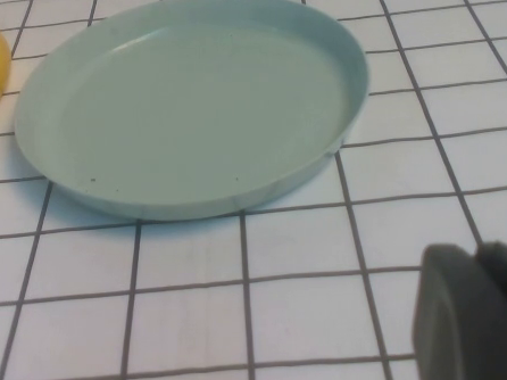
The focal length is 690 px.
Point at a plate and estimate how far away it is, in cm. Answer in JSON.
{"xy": [189, 108], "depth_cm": 39.4}
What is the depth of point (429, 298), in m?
0.12
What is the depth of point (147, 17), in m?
0.45
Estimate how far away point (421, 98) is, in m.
0.38
